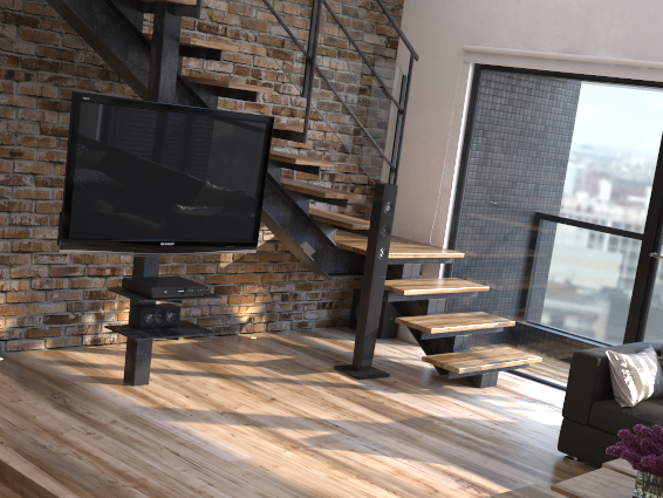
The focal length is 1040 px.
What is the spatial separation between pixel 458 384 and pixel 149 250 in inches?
88.1

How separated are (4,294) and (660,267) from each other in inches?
152

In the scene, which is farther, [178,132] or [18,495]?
[178,132]

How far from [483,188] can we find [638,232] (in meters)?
1.27

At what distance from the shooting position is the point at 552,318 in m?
6.84

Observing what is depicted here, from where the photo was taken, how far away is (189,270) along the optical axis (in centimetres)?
682

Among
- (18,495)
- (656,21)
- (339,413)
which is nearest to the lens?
(18,495)

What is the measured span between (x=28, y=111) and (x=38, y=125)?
92mm

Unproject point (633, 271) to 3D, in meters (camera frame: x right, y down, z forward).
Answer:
(1.89, 0.13, 6.40)

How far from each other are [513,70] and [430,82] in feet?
2.30

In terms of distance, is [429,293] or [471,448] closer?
[471,448]

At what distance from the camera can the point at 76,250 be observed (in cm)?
517

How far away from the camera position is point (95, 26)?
5.56 meters

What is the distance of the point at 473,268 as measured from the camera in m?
7.32

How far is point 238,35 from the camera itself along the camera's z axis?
266 inches

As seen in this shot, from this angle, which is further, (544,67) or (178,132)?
(544,67)

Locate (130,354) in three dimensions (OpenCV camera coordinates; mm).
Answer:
(-1080, 574, 5706)

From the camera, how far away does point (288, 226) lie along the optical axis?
22.0 ft

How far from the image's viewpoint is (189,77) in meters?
5.90

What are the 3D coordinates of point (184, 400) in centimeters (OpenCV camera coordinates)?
(-78, 80, 555)

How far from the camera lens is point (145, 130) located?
17.4 feet

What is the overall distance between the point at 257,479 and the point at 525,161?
11.1ft

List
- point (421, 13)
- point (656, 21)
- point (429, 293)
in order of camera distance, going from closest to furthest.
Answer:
point (656, 21) → point (429, 293) → point (421, 13)
